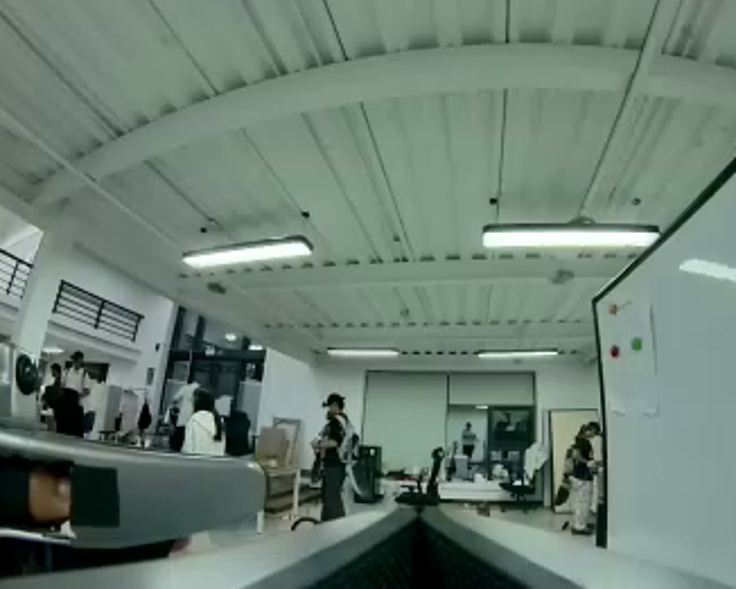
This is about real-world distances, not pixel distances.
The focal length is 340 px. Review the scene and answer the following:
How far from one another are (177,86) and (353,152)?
3.549 ft

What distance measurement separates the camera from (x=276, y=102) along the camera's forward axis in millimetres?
1591

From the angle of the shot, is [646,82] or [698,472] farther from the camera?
[646,82]

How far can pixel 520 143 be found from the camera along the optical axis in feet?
5.965

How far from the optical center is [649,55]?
0.956m

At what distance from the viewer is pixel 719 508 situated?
29.0cm

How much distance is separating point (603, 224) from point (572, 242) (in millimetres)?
243

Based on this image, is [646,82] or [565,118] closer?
[646,82]

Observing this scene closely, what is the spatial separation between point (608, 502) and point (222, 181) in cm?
284.5

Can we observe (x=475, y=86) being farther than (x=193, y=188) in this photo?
No

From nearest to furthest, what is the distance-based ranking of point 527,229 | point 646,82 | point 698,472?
point 698,472 → point 646,82 → point 527,229

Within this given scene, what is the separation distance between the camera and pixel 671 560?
358 mm

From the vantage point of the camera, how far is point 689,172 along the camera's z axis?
1618mm

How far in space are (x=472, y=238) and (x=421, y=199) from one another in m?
0.651

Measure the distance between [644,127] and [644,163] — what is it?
318 mm

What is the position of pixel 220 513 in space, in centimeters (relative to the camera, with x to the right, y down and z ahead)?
(-5.8, 7.9, 11.0)

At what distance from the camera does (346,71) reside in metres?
1.507

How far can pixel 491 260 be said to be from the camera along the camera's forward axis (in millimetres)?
3042

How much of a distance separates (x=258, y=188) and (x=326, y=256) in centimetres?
103.8

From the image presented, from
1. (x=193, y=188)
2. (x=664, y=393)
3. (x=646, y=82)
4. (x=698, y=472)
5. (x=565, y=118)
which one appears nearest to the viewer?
(x=698, y=472)

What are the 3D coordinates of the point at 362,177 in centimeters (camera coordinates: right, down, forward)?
(-5.0, -80.0, 231.7)

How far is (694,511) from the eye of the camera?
343 millimetres

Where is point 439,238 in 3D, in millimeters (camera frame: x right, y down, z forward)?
(597, -493, 2876)
